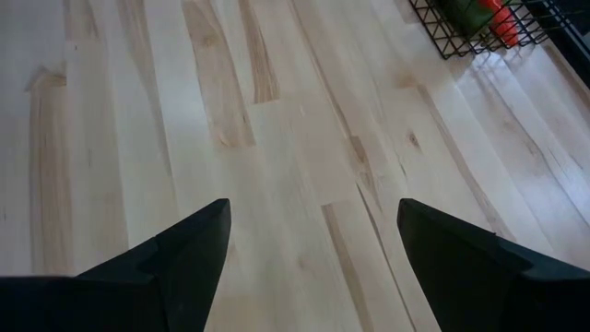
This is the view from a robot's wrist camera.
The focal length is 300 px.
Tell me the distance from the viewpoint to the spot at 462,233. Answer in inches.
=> 3.0
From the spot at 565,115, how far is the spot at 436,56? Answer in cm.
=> 17.6
